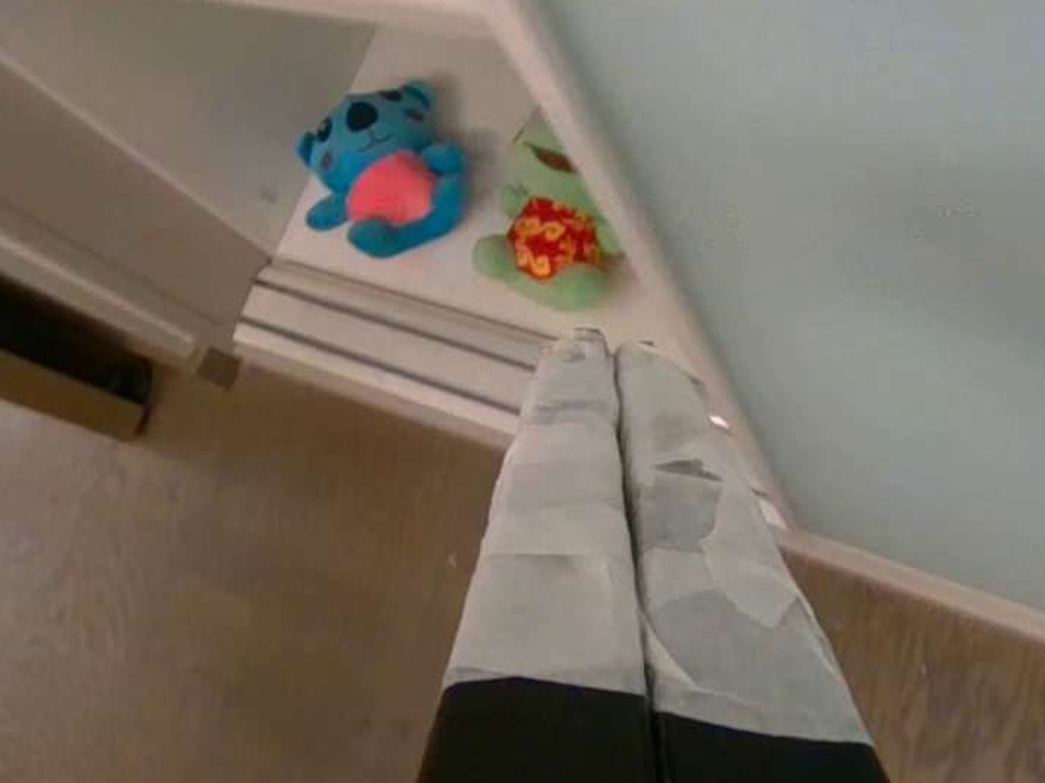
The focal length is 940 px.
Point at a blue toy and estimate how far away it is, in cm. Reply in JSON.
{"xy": [388, 169], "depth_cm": 85.8}
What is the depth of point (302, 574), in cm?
96.6
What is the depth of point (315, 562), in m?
0.965
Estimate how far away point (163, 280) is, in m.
0.896
